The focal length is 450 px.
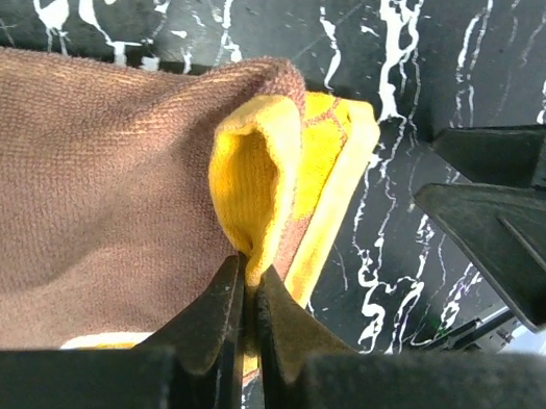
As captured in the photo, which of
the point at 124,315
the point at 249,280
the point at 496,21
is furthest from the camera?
the point at 496,21

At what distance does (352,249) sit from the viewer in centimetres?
28.5

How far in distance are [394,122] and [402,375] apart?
223 millimetres

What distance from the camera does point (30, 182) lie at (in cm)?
13.9

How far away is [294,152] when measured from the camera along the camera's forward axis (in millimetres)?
119

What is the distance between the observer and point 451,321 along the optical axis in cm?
44.3

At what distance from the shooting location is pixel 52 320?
0.554 feet

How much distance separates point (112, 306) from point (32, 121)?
0.259ft

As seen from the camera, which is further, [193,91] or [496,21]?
[496,21]

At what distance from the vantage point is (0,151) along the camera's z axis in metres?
0.132

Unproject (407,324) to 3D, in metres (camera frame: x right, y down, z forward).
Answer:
(0.116, 0.103, 0.390)

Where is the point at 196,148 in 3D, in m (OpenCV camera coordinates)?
(-0.026, -0.019, 0.152)

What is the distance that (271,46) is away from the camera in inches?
6.99

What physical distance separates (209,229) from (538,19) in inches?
9.03

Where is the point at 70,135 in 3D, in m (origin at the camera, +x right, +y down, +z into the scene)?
(-0.063, -0.021, 0.138)

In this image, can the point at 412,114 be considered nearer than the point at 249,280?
No

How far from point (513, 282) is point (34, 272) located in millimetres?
203

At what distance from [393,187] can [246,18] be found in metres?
0.147

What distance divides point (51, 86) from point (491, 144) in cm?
21.7

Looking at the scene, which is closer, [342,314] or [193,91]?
[193,91]

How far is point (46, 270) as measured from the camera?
0.516 feet

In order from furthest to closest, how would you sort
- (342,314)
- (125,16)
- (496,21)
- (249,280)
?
(342,314) > (496,21) > (125,16) > (249,280)

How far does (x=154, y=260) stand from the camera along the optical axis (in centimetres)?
17.1
